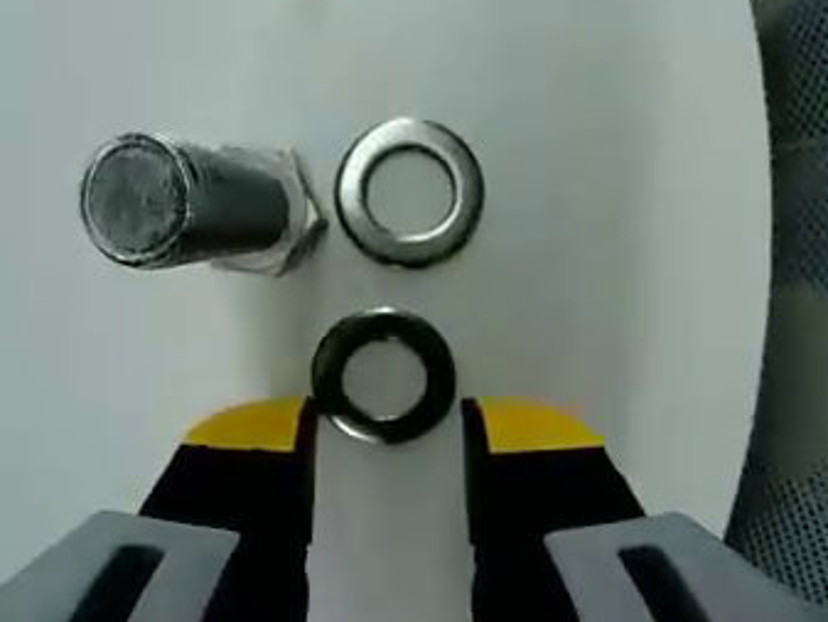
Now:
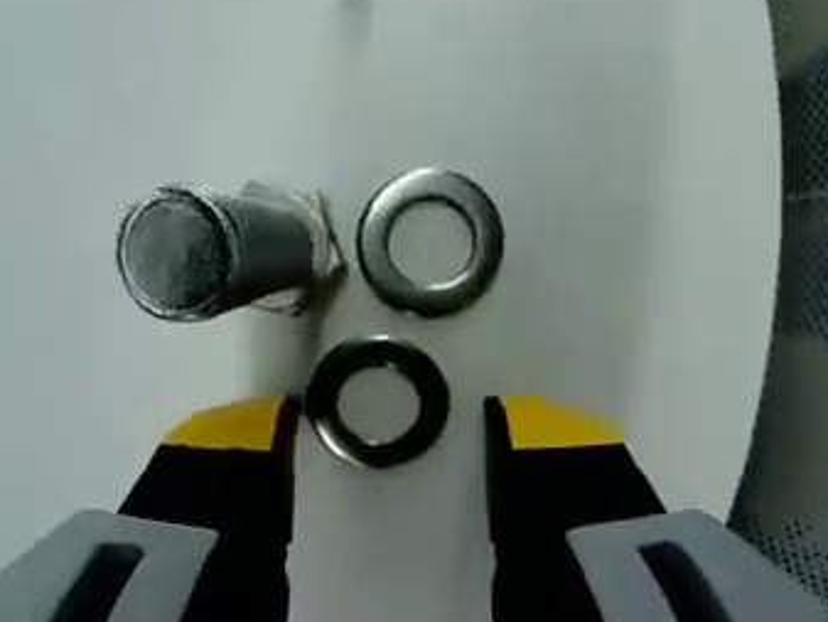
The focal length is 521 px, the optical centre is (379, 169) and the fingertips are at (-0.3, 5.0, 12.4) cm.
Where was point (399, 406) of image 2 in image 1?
[406, 380]
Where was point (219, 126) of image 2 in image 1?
[191, 95]
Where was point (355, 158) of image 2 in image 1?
[327, 116]
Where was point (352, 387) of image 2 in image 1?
[357, 362]
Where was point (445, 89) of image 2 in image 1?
[412, 41]
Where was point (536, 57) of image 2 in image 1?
[503, 5]
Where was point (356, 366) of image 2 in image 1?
[360, 341]
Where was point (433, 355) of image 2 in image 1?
[436, 325]
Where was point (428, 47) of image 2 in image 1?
[392, 1]
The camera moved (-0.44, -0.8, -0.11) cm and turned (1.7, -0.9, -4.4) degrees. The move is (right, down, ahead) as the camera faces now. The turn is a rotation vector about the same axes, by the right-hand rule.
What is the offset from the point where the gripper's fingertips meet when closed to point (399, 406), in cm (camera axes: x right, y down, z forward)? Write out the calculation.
In image 1: (406, 380)
Lens distortion: too large to triangulate
Depth by eye ≈ 13.0 cm
Right of the camera ≈ 0.5 cm
Down from the camera ≈ 6.4 cm
From the fingertips = (right, down, depth) - fingertips = (0.5, 6.4, 13.0) - (-0.3, 5.0, 12.4) = (0.8, 1.4, 0.6) cm
Would closing now pinch that exact spot? maybe
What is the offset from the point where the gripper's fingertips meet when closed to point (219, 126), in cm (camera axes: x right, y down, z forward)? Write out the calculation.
In image 1: (191, 95)
Lens distortion: too large to triangulate
Depth by eye ≈ 14.2 cm
Right of the camera = (x - centre x) × depth / focal length = (219 - 379) × 14.2 / 521 = -4.4 cm
Down from the camera = (y - centre y) × depth / focal length = (126 - 169) × 14.2 / 521 = -1.2 cm
From the fingertips = (right, down, depth) - fingertips = (-4.4, -1.2, 14.2) - (-0.3, 5.0, 12.4) = (-4.1, -6.2, 1.8) cm
Would closing now pinch that exact spot? no
